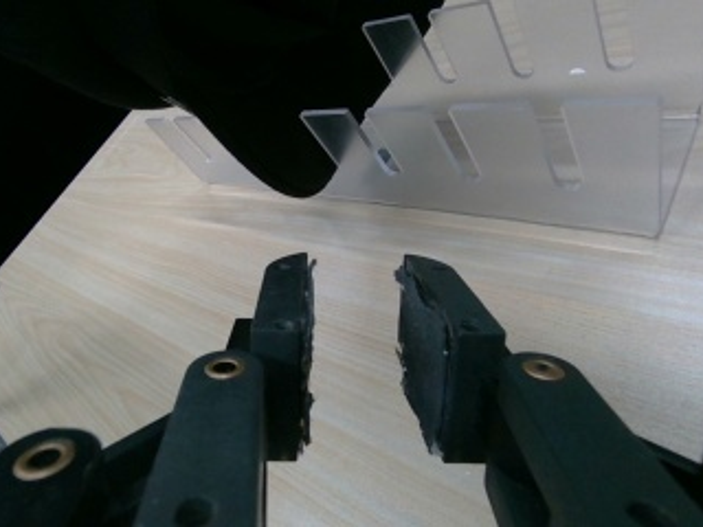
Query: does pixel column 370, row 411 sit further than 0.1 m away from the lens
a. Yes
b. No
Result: a
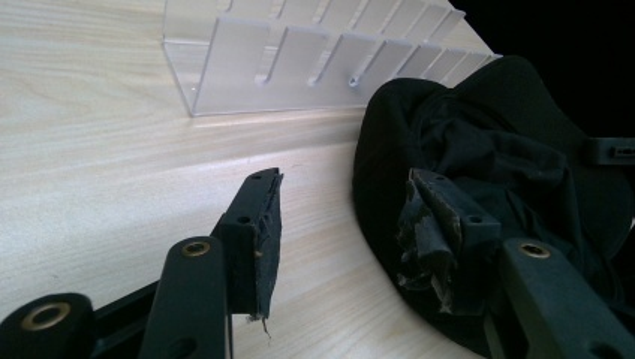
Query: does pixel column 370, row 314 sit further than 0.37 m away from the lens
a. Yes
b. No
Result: b
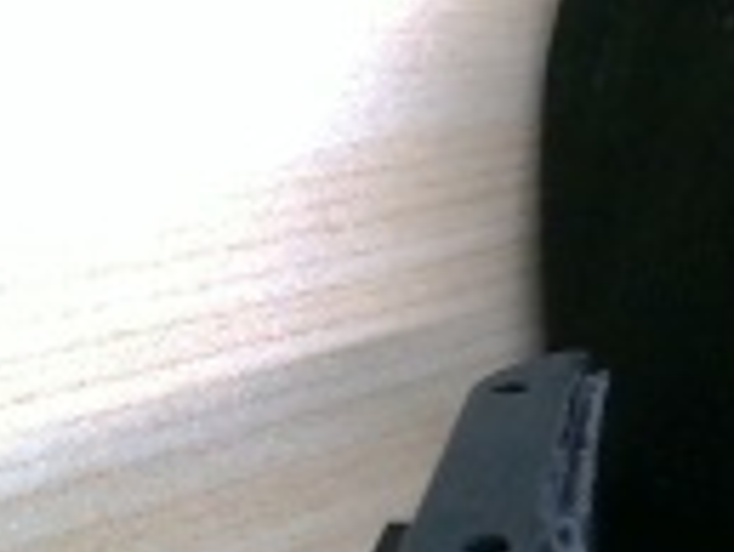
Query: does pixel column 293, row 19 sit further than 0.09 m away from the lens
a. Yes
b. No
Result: a
